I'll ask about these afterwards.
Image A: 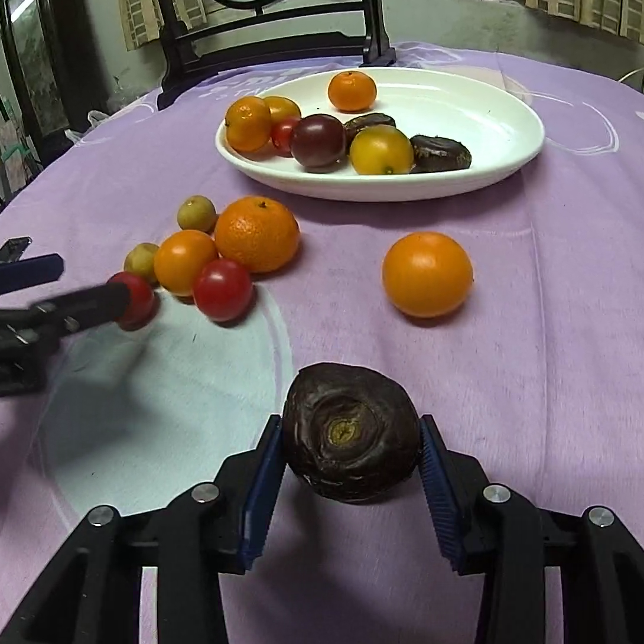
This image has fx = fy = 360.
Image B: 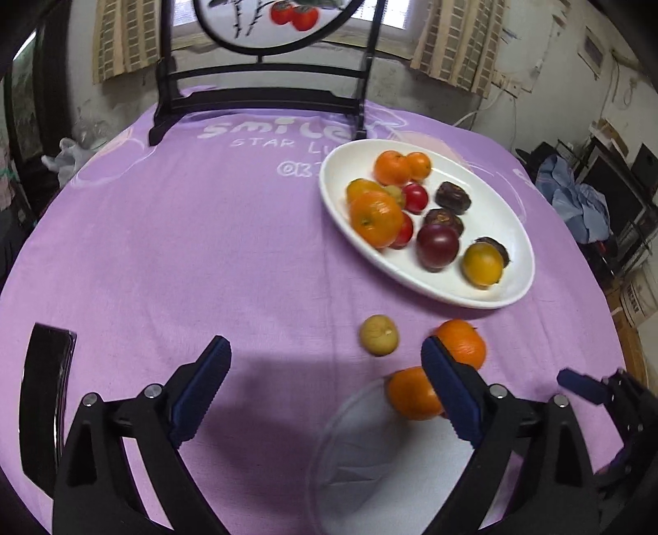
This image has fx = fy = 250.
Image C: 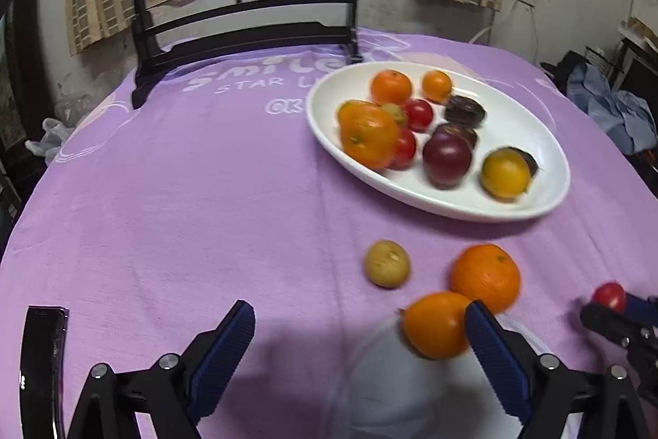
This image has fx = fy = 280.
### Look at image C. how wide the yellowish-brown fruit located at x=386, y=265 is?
about 2.8 cm

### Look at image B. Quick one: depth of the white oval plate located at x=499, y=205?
about 27.6 cm

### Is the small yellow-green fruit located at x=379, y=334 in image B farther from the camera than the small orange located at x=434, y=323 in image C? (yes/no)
yes

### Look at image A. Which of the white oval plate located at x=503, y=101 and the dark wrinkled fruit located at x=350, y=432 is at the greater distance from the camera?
the white oval plate

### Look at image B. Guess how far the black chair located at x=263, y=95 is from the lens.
about 34.3 cm

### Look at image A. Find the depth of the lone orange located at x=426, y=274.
about 14.2 cm

